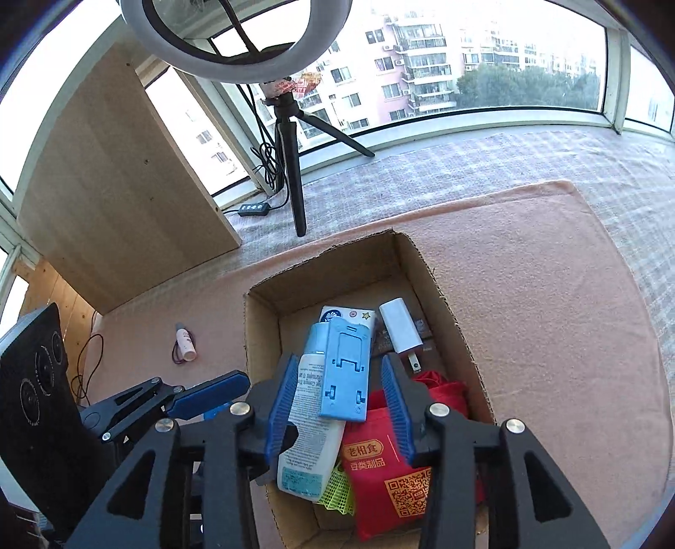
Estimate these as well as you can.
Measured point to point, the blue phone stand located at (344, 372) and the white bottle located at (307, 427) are 4.9 centimetres apart.
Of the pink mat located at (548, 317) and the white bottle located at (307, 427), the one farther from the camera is the pink mat.
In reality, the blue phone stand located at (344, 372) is 3.3 centimetres wide.
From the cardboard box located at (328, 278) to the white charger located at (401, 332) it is 9.7 centimetres.
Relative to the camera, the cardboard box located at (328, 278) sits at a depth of 26.3 centimetres.
